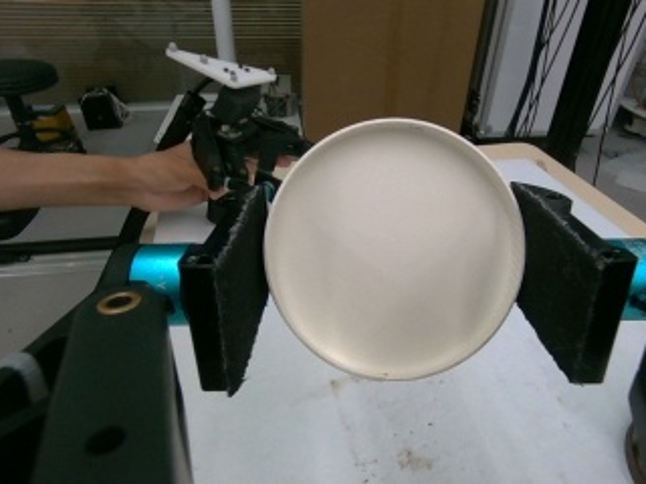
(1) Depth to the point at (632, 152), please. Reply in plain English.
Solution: The depth of the point at (632, 152) is 221.1 centimetres.
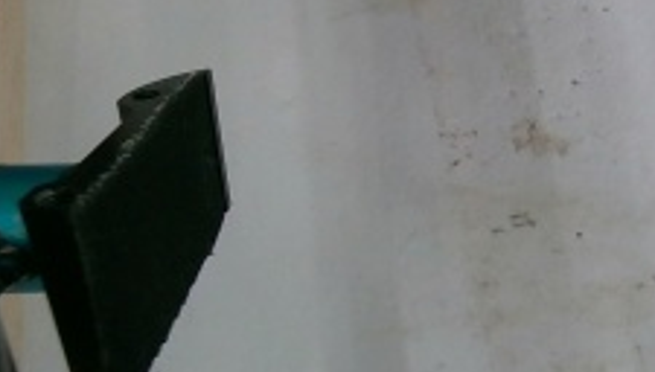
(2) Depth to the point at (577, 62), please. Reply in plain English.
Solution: The depth of the point at (577, 62) is 23.1 centimetres.
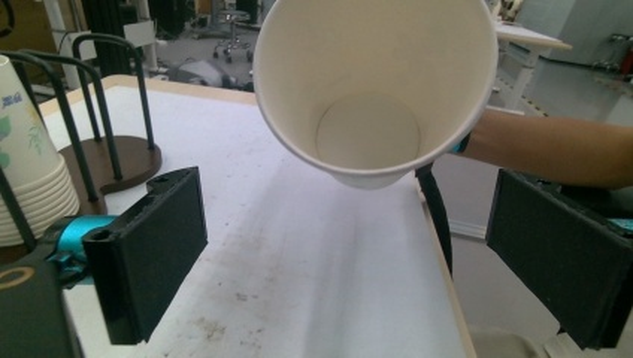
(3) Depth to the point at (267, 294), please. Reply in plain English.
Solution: The depth of the point at (267, 294) is 24.4 centimetres.
